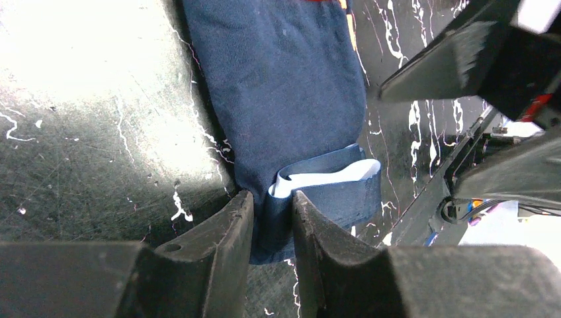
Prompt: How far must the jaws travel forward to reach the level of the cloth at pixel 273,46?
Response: 5.1 cm.

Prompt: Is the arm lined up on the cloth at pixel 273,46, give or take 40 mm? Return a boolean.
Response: False

